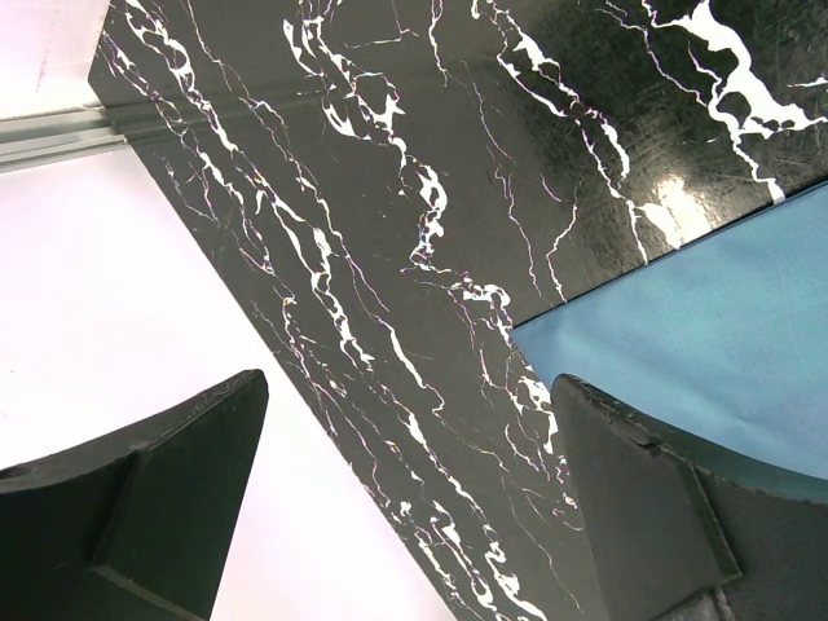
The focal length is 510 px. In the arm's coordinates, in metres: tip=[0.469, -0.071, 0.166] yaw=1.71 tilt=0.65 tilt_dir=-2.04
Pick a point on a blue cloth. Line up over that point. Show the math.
Blue cloth: at (708, 337)
Where the gripper would land: (569, 233)
Gap right in the image ~ 0.076 m
Gap up in the image ~ -0.037 m
Image right, in the arm's axes = (cos(yaw), sin(yaw)) = (cos(1.71), sin(1.71)) = (-0.139, 0.990)
Image up, in the arm's axes = (-sin(yaw), cos(yaw)) = (-0.990, -0.139)
Move = gap right * image right + gap up * image up = 0.076 * (-0.139, 0.990) + (-0.037) * (-0.990, -0.139) = (0.026, 0.080) m
Goal = tip + move = (0.469, -0.071) + (0.026, 0.080) = (0.495, 0.009) m
Length of the move = sqrt(0.026**2 + 0.080**2) = 0.084 m
Lined up before moving (within 0.02 m)? 0.084 >= 0.02, so no
